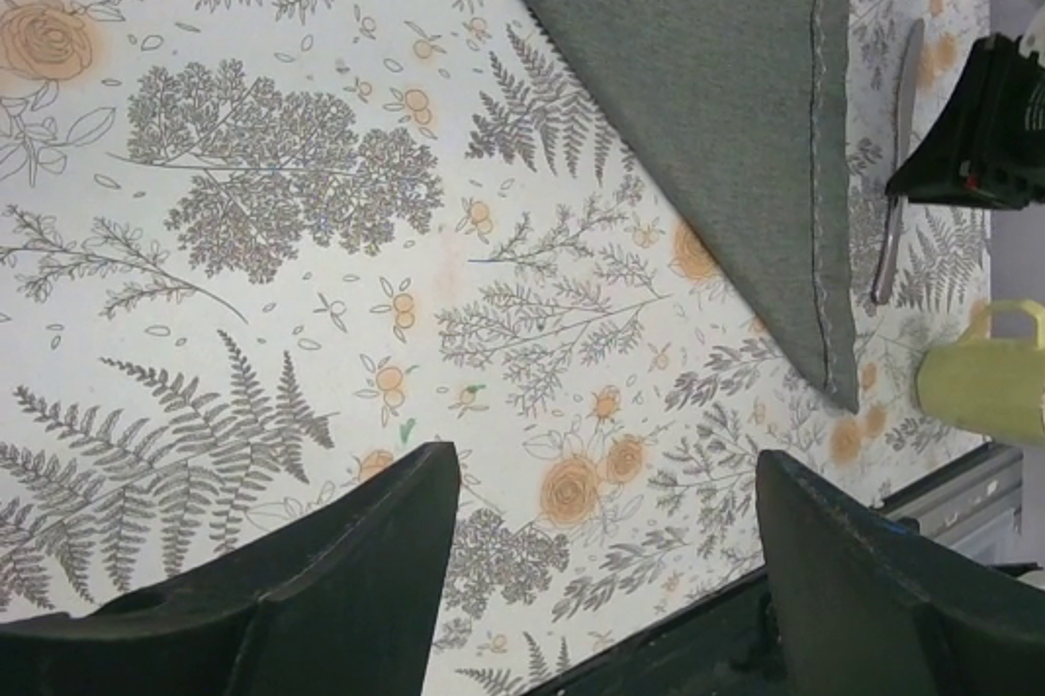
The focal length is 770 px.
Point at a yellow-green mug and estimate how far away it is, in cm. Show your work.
Position in the image: (1014, 391)
Endpoints: (989, 435), (1033, 302)
Span in pixels = √((1033 − 989)² + (435 − 302)²) = 140 px
True span ≈ 10.8 cm
Distance from the camera = focal length × true span / span in pixels = 770 × 10.8 / 140 = 59.4 cm
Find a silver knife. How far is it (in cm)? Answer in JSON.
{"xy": [907, 98], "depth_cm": 59.8}
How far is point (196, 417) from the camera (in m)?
0.32
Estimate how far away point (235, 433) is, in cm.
32.9
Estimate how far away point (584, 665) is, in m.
0.47
